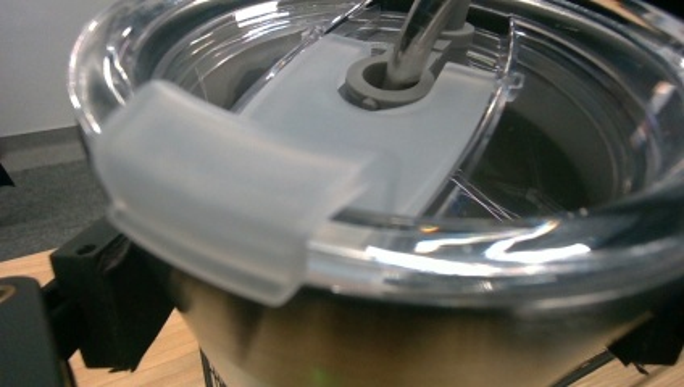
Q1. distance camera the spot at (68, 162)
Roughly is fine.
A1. 138 cm

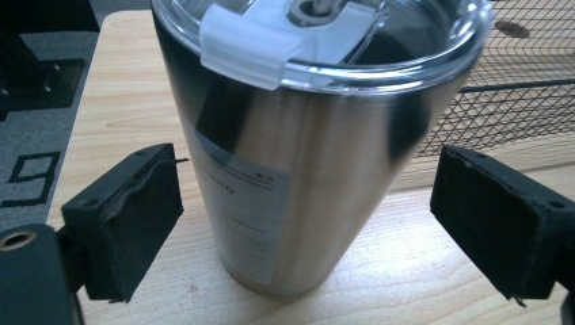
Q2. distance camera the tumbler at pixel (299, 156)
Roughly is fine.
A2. 7 cm

